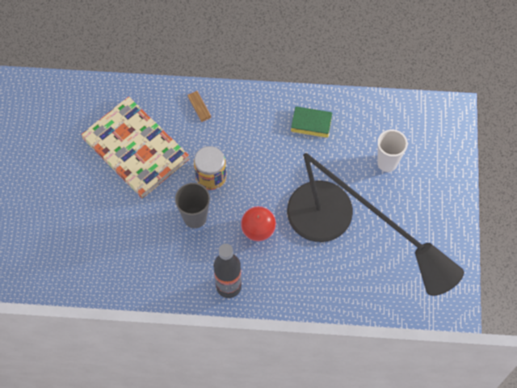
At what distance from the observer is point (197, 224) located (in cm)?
242.2

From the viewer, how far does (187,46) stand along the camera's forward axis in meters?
3.690

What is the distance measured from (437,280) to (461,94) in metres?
0.656

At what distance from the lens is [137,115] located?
8.359 ft

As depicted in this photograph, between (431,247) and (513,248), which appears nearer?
(431,247)

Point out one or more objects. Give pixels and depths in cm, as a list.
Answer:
- cup (193, 204): 245.6 cm
- book (135, 147): 251.3 cm

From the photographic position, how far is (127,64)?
3660mm

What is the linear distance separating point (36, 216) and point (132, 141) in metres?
0.290

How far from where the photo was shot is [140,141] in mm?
2519

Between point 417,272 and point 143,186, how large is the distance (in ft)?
2.215

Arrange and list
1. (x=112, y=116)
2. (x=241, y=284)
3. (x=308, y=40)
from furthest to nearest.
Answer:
1. (x=308, y=40)
2. (x=112, y=116)
3. (x=241, y=284)

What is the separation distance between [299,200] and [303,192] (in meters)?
0.023

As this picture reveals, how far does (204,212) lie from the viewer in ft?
7.764

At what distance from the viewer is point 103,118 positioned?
2.545 m

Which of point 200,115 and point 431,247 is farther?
point 200,115

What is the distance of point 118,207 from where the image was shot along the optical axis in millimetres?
2474

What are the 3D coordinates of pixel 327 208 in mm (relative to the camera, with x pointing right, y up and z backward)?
(163, -33, -2454)

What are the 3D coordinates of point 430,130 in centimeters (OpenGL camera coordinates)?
(42.5, 15.6, -255.7)
